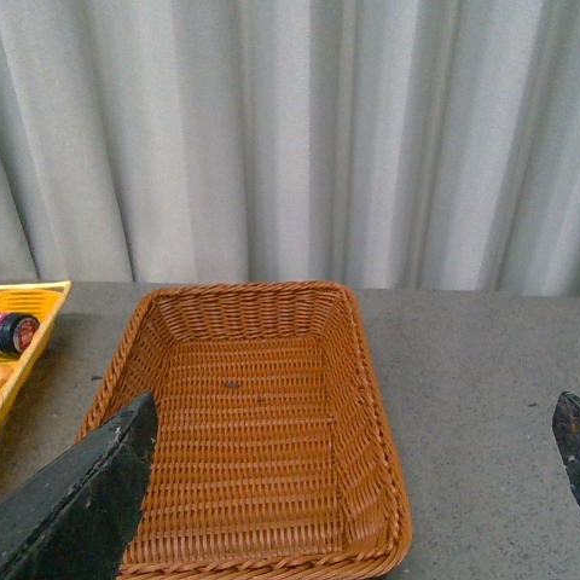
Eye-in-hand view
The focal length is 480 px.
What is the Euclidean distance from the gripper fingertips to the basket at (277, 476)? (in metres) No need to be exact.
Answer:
0.34 metres
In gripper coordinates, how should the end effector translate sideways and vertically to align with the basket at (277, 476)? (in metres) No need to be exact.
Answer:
0.03 metres left / 0.27 metres down
